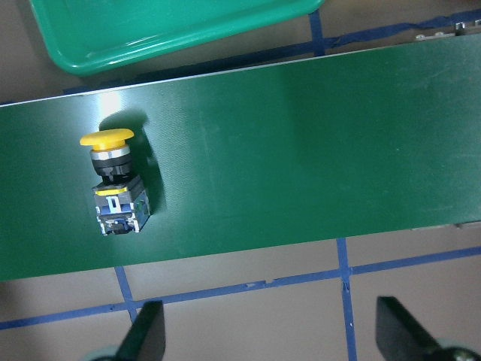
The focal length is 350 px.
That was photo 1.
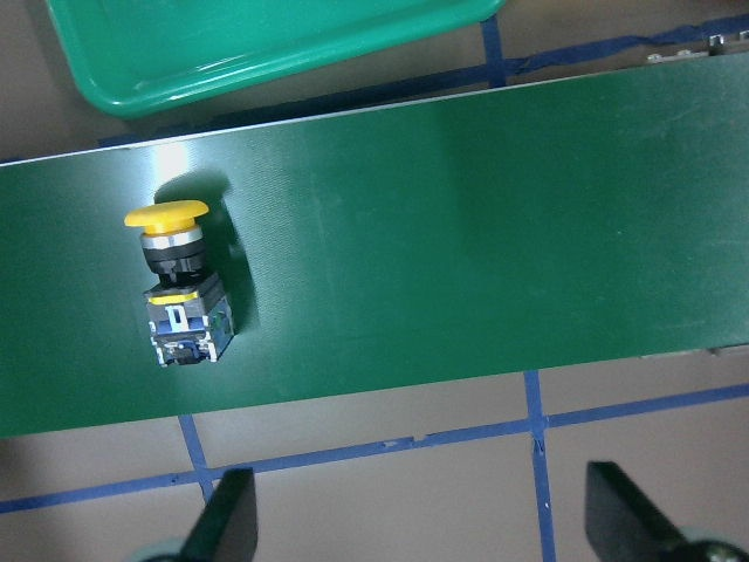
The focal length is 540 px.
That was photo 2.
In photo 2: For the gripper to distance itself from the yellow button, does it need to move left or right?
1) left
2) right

2) right

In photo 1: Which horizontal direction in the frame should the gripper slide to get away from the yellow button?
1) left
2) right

2) right

